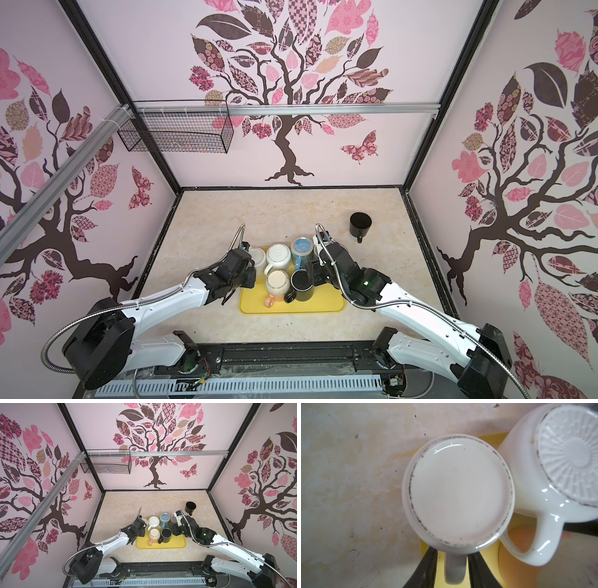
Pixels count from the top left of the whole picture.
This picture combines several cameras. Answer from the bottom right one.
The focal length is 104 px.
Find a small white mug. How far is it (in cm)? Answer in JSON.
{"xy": [458, 489], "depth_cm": 7.1}
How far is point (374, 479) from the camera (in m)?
0.148
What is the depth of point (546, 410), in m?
0.078
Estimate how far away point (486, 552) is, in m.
0.143
